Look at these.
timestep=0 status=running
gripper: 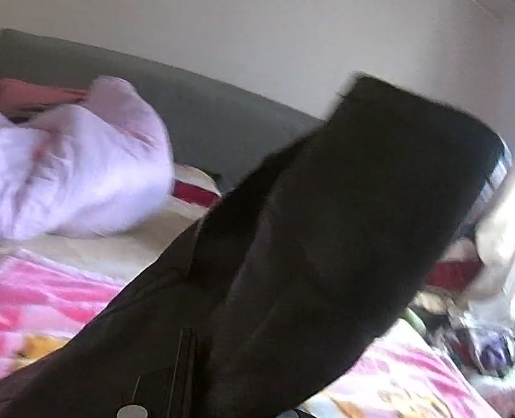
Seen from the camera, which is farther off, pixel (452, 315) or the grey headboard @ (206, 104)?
grey headboard @ (206, 104)

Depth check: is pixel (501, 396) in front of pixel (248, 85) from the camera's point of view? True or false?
True.

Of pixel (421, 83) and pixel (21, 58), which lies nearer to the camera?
pixel (21, 58)

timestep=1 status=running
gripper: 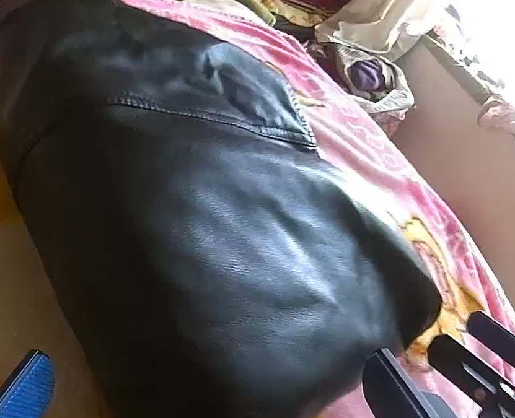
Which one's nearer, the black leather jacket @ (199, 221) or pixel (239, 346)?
pixel (239, 346)

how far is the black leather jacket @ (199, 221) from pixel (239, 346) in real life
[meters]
0.05

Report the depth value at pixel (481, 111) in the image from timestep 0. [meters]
2.52

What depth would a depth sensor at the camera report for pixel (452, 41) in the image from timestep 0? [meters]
2.39

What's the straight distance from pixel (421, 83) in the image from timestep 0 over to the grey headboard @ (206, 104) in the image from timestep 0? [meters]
1.52

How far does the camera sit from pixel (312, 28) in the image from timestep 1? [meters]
1.60

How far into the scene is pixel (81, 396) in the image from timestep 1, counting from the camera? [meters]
0.15

